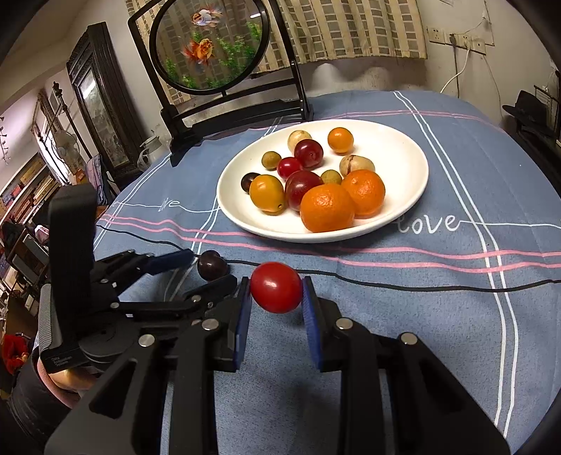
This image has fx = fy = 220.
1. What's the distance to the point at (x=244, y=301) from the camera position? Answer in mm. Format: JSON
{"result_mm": 97}
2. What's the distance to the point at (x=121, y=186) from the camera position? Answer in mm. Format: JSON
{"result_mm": 1561}
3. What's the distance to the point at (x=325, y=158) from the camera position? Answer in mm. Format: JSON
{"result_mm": 290}
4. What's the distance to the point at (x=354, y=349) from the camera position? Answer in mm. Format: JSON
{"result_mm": 62}
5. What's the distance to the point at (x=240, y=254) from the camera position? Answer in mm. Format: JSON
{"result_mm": 215}
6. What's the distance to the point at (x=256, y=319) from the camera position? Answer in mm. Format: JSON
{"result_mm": 164}
